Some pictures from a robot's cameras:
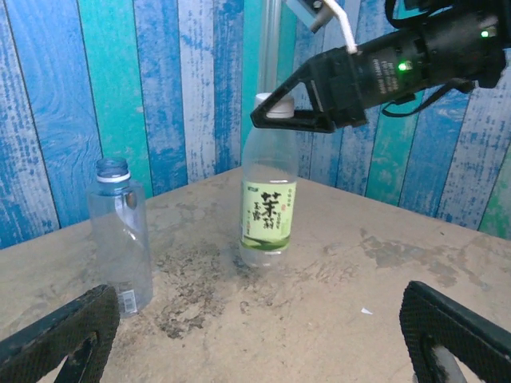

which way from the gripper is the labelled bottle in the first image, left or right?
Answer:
Left
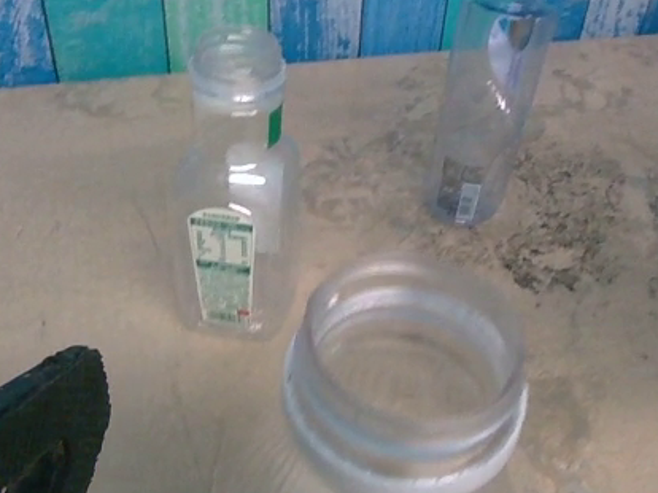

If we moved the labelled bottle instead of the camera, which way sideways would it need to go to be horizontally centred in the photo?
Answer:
Left
